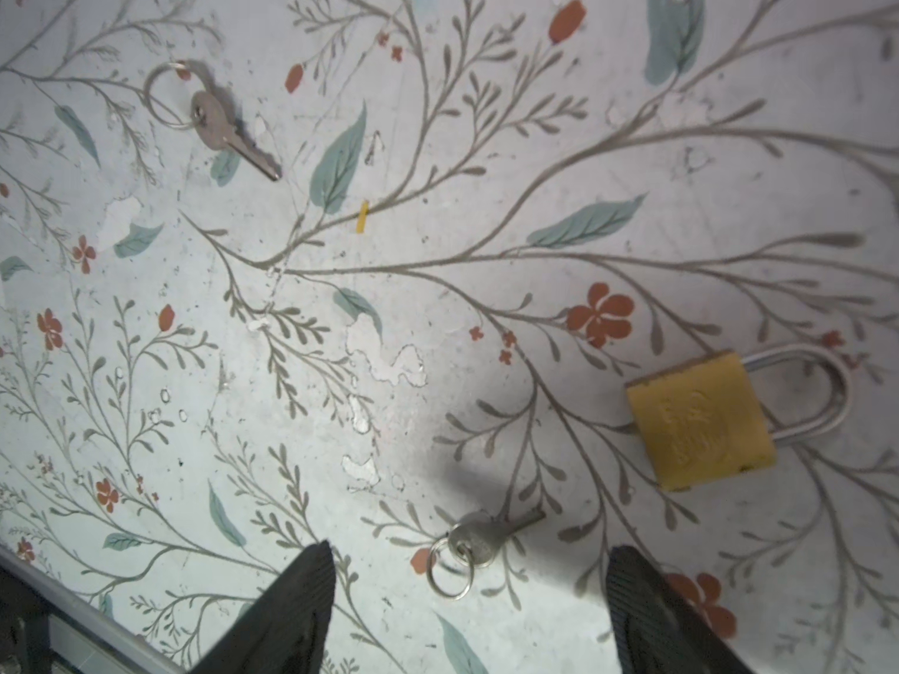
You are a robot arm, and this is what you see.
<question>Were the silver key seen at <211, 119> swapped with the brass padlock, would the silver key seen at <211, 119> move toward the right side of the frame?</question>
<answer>Yes</answer>
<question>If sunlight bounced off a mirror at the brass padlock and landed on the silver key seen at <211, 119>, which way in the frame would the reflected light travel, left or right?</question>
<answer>Left</answer>
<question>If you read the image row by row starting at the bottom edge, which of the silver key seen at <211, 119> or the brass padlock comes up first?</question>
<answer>The brass padlock</answer>
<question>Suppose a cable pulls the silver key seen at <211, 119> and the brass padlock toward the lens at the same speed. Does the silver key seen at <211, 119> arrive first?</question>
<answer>No</answer>
